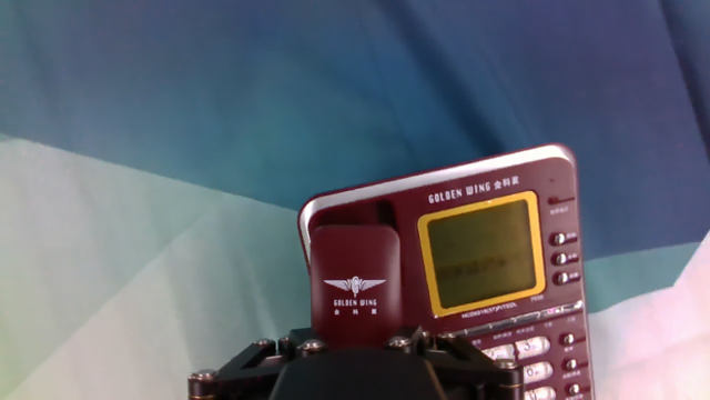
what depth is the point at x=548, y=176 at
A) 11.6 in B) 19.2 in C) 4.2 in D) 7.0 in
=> A
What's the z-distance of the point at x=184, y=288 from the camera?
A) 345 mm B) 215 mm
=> A
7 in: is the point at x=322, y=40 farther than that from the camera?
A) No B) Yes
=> B
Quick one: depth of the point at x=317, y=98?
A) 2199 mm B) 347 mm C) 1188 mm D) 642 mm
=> B
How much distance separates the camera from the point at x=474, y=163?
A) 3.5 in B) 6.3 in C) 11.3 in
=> C
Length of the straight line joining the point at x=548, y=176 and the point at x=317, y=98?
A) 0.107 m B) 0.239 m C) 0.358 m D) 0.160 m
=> D
